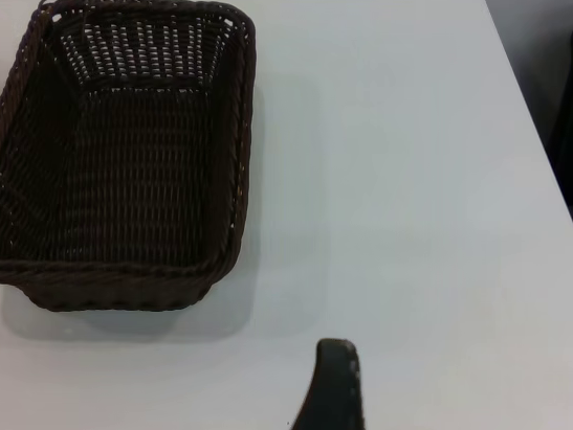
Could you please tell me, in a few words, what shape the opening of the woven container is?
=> Rectangular with rounded corners.
Report the depth difference of the black basket at pixel column 112, row 151 with respect to the spot at column 205, row 320.
=> Approximately 0.096 m
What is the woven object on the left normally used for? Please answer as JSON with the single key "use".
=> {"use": "holding or storing items"}
The spot at column 217, row 297 is less than 0.8 m from camera, true?
=> Yep
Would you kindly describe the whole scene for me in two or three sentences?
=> A dark, empty woven basket sits on a smooth white surface on the left side of the view. The rest of the surface is mostly bare, with a dark area beyond its edge at the upper right. A black part, probably belonging to the gripper, pokes in at the bottom.
Does the spot at column 304, row 38 fall at a range of less than 2 m from the camera?
=> Yep
